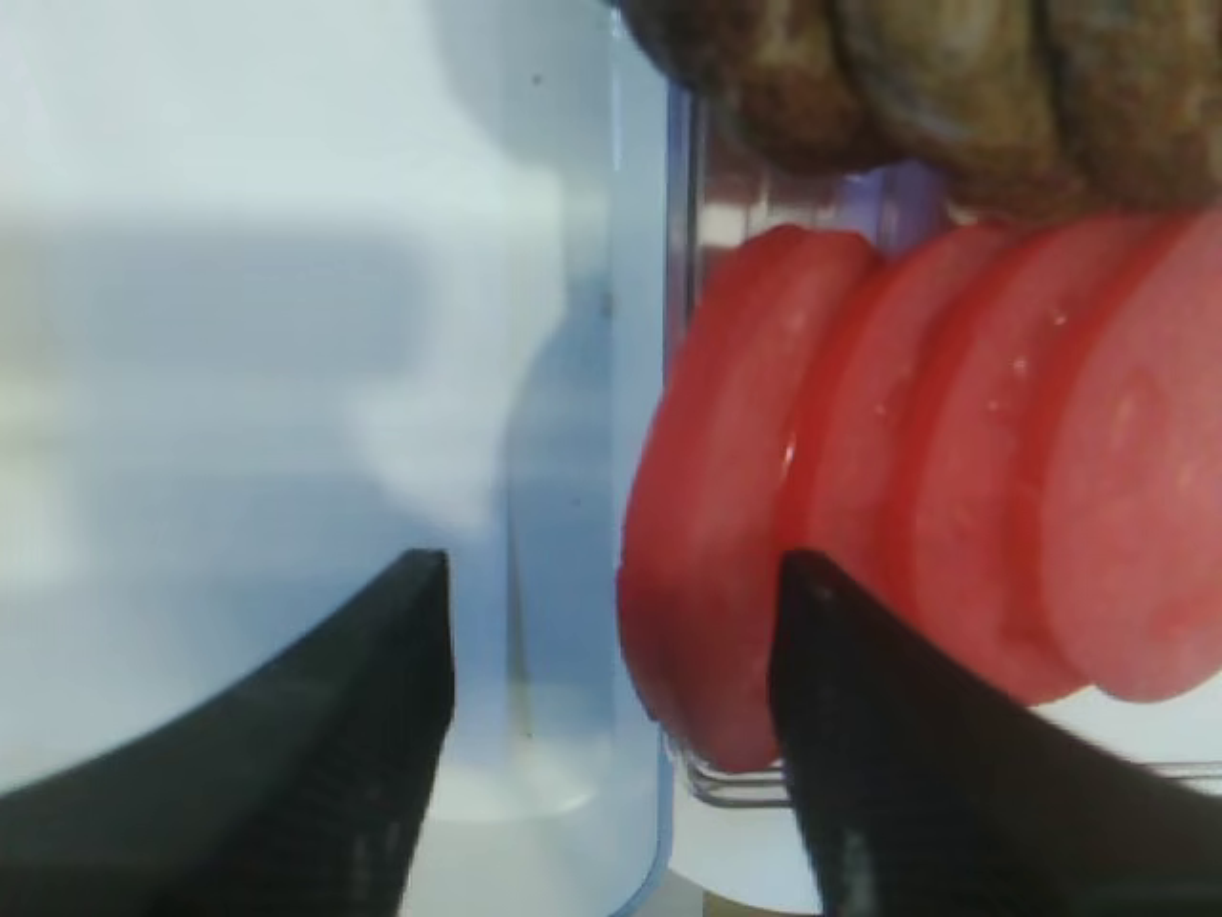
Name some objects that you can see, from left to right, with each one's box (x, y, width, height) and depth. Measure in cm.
clear plastic container: [0, 0, 672, 917], 16.4 cm
red tomato slice: [619, 233, 257, 539], 11.2 cm
brown meat patty: [622, 0, 275, 174], 9.8 cm
clear plastic container: [668, 99, 554, 711], 15.6 cm
red tomato slice: [777, 225, 233, 373], 12.7 cm
brown meat patty: [836, 0, 264, 222], 10.1 cm
red tomato slice: [884, 218, 267, 485], 13.7 cm
red tomato slice: [1016, 210, 206, 491], 14.3 cm
brown meat patty: [1046, 0, 176, 208], 10.2 cm

